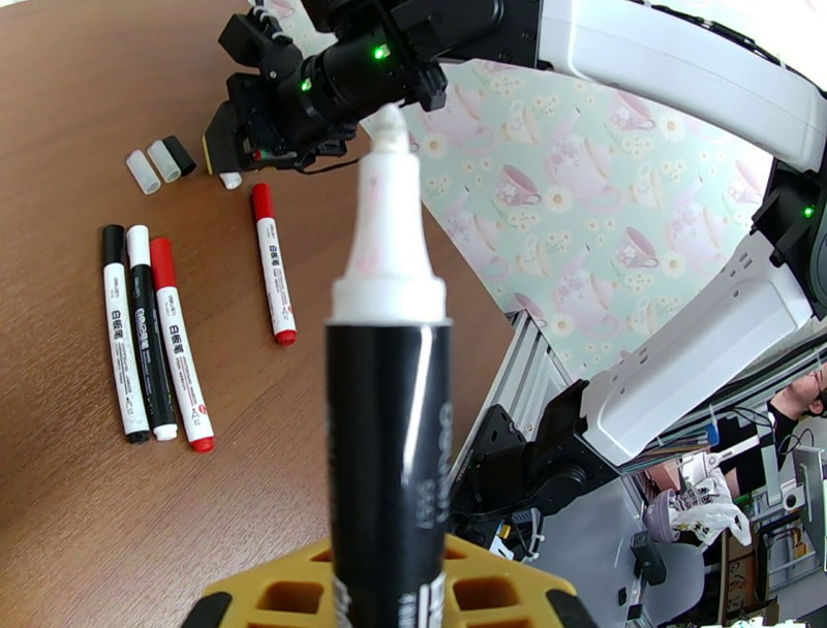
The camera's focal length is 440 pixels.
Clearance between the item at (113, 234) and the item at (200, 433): 1 inch
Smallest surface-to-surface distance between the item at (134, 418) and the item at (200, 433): 1 inch
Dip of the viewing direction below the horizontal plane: 36°
